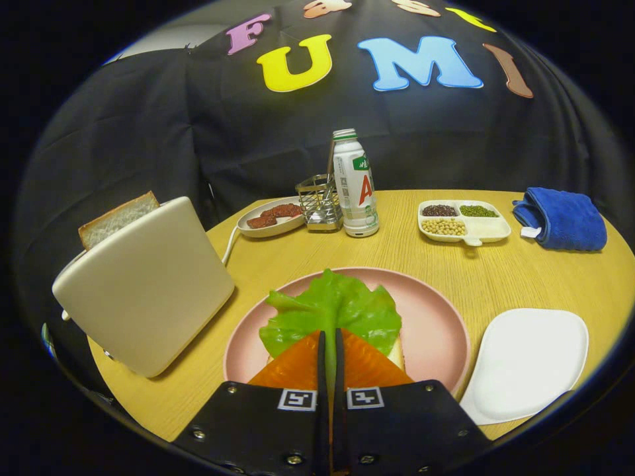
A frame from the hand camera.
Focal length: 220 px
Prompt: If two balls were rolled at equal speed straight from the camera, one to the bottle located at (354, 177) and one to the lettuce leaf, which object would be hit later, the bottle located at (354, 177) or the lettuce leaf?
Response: The bottle.

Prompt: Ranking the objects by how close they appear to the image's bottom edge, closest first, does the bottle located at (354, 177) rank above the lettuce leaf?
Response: No.

